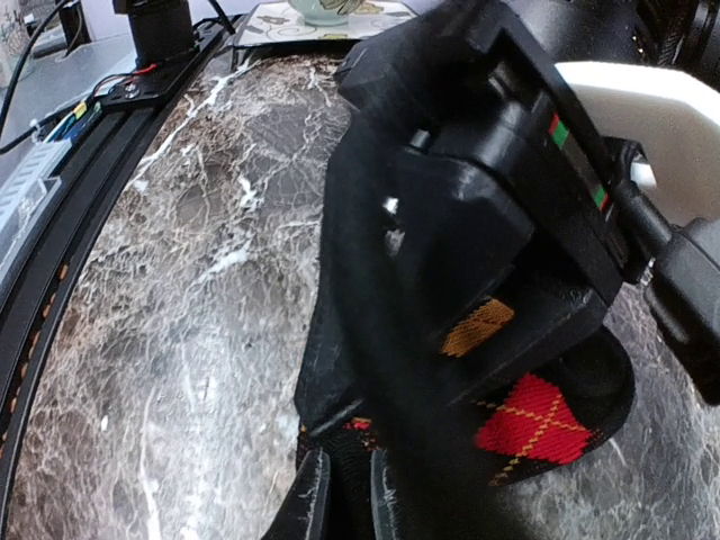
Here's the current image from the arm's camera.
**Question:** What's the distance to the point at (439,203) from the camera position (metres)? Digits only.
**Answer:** 0.062

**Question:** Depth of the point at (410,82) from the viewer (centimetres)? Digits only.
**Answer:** 6.6

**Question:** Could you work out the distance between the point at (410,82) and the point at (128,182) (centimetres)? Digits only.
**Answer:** 20.8

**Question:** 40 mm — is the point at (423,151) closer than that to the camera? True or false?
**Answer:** false

